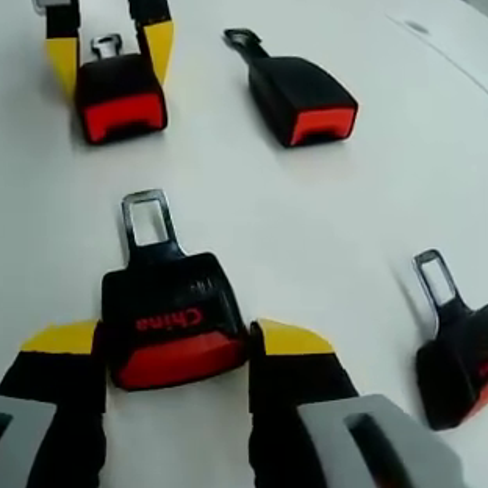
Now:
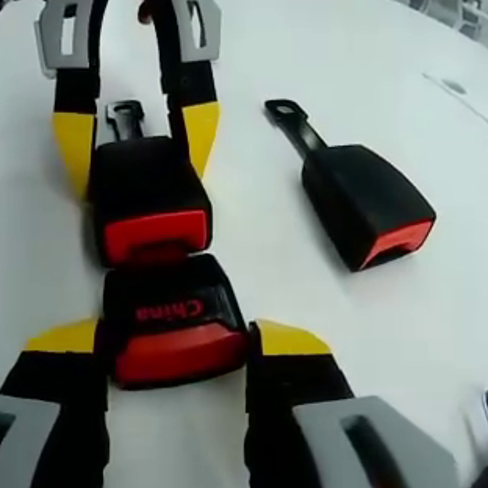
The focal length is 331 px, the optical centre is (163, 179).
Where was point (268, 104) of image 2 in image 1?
[227, 32]
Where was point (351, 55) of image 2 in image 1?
out of view
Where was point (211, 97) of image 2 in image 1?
[167, 18]
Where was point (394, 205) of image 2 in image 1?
[319, 95]
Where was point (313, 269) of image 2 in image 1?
[251, 145]
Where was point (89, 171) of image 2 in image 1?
[76, 81]
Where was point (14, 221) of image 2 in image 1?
[15, 124]
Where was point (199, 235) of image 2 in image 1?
[156, 116]
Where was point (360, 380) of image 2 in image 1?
[292, 229]
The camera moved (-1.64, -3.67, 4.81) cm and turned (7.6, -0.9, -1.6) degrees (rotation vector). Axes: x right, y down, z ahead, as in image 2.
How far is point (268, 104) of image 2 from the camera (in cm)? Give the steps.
In image 1: (227, 32)
Lens distortion: too large to triangulate
Estimated depth ≈ 25.1 cm
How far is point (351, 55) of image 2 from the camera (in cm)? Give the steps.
In image 1: out of view, so can't triangulate
Estimated depth ≈ 36.3 cm
